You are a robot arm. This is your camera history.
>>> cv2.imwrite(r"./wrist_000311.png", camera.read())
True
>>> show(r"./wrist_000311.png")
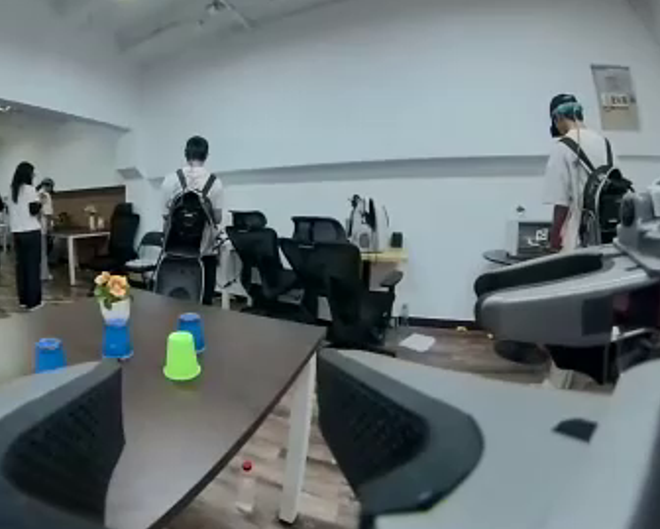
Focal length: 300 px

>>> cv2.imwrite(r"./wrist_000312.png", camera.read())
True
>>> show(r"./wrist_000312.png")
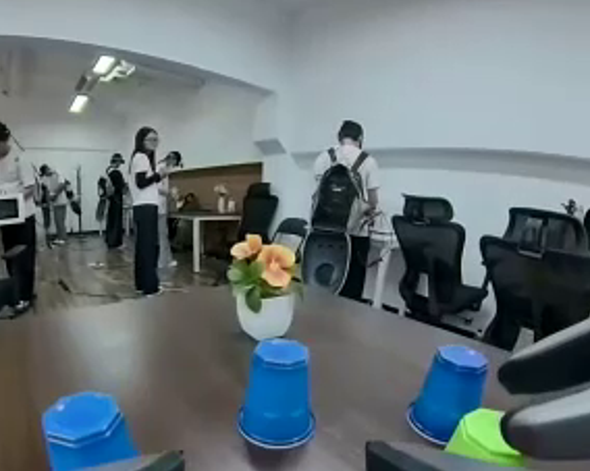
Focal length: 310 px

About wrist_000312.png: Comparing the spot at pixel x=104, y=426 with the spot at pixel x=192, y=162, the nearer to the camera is the spot at pixel x=104, y=426.
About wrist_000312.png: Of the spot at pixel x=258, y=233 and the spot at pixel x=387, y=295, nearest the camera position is the spot at pixel x=387, y=295.
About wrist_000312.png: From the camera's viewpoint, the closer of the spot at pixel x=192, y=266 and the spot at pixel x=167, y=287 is the spot at pixel x=167, y=287.
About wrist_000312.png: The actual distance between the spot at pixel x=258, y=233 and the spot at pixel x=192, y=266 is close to 1.18m.
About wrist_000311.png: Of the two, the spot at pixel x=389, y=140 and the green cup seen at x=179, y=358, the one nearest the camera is the green cup seen at x=179, y=358.
